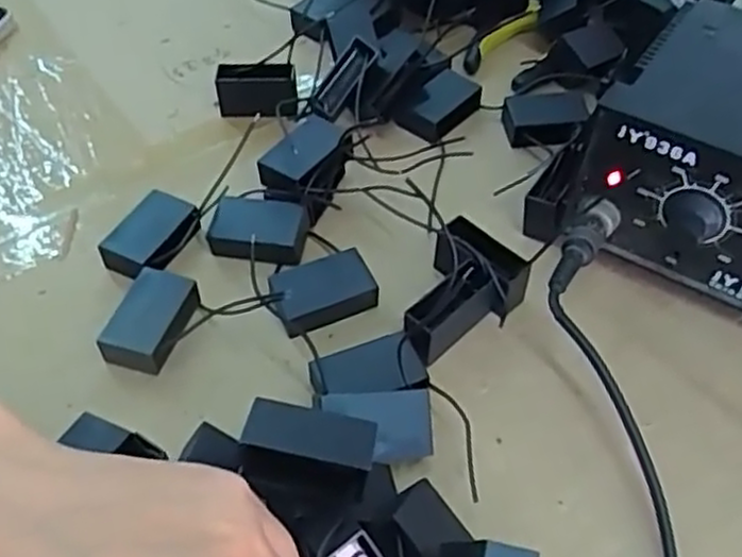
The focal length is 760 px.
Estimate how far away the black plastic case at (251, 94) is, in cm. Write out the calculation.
Opposite edges: (216, 91), (297, 90)
Physical size ≈ 5.0 cm
Size in pixels = √((297 - 216)² + (91 - 90)²) = 81 px
Distance from the camera = focal length × physical size / size in pixels = 760 × 5.0 / 81 = 46.9 cm
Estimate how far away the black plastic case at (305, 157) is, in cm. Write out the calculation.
Opposite edges: (257, 163), (343, 162)
Physical size ≈ 4.7 cm
Size in pixels = √((343 - 257)² + (163 - 162)²) = 86 px
Distance from the camera = focal length × physical size / size in pixels = 760 × 4.7 / 86 = 41.5 cm
